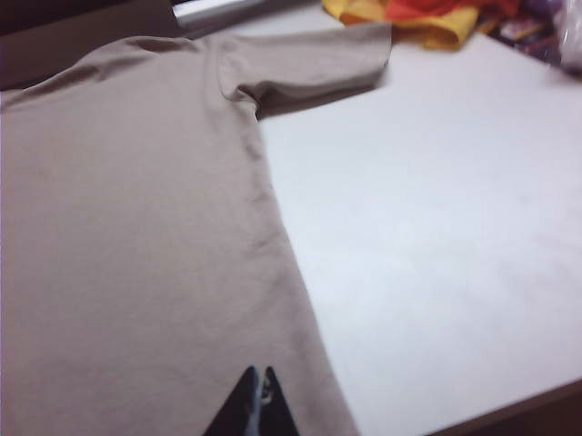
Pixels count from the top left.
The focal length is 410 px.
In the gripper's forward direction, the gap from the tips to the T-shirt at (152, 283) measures 0.177 m.
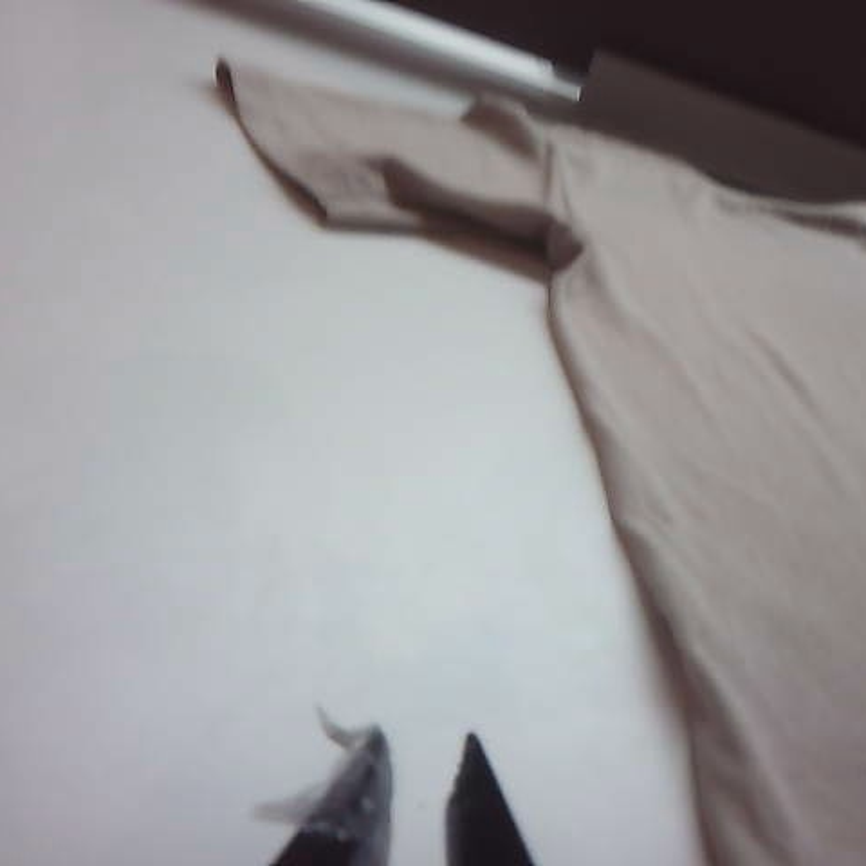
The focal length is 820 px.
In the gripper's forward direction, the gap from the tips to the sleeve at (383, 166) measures 0.395 m.
